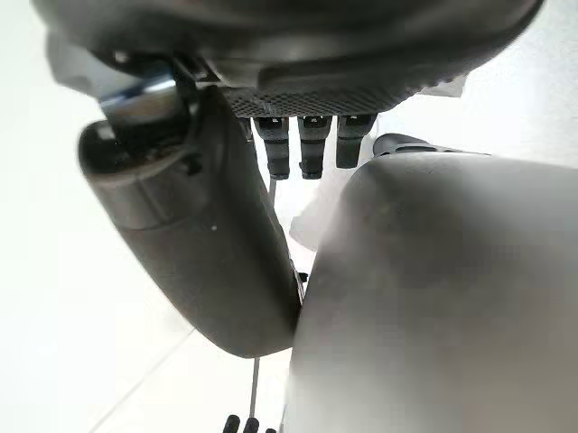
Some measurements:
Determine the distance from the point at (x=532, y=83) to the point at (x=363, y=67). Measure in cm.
The distance from the point at (x=532, y=83) to the point at (x=363, y=67) is 65.0 cm.
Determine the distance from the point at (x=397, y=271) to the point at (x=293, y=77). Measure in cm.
The distance from the point at (x=397, y=271) to the point at (x=293, y=77) is 5.3 cm.
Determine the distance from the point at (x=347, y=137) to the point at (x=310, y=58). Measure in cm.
The distance from the point at (x=347, y=137) to the point at (x=310, y=58) is 12.2 cm.
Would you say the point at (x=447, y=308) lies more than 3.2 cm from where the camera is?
yes
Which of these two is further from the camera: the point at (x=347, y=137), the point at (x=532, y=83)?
Checking the point at (x=347, y=137) against the point at (x=532, y=83), the farther from the camera turns out to be the point at (x=532, y=83).
